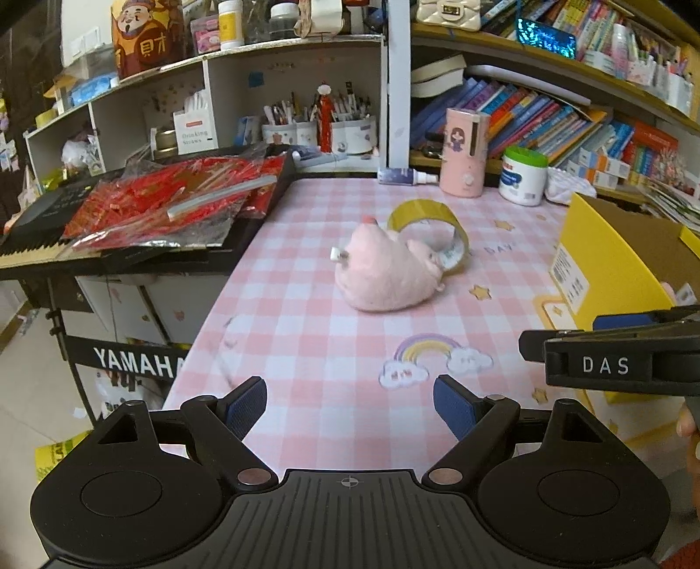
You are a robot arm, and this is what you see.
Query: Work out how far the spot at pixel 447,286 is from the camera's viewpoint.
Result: 373 millimetres
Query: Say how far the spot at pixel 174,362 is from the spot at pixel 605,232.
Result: 961 millimetres
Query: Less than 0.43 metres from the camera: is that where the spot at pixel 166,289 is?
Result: no
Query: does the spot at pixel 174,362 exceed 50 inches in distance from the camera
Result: no
